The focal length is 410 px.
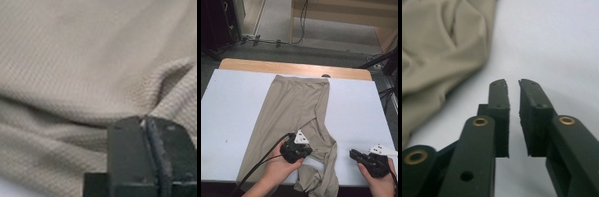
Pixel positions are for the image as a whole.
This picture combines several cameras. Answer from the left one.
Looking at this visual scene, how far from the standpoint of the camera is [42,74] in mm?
118

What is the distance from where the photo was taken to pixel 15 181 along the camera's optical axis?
107mm

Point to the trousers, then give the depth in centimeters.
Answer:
(14, 42), 12.1 centimeters

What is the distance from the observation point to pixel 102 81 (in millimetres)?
130

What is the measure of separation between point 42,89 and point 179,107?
0.04 metres

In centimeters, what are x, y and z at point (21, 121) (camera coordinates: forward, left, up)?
(11.2, 2.1, -0.6)

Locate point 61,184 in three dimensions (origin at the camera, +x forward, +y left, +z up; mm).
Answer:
(105, 10, -23)

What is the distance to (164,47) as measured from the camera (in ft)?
0.48

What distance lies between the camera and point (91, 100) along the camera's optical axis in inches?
4.71

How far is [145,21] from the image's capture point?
0.492 ft

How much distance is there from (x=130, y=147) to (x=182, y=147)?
0.01 metres

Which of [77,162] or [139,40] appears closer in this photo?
[77,162]

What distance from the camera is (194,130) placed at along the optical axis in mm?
124

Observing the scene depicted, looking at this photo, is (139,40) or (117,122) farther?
(139,40)

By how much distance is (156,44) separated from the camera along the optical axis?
14.7 cm

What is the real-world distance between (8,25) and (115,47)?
0.04 m

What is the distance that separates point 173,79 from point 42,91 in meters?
0.05
